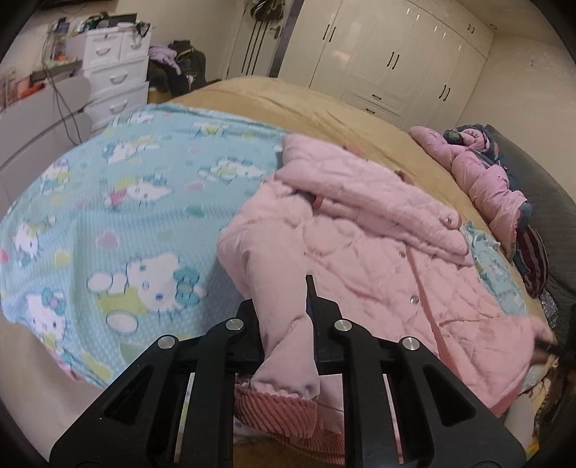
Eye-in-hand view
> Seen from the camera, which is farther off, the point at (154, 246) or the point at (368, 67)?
The point at (368, 67).
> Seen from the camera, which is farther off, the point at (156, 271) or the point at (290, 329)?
The point at (156, 271).
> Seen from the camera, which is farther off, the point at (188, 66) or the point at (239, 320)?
The point at (188, 66).
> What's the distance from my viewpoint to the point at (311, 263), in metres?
0.258m.
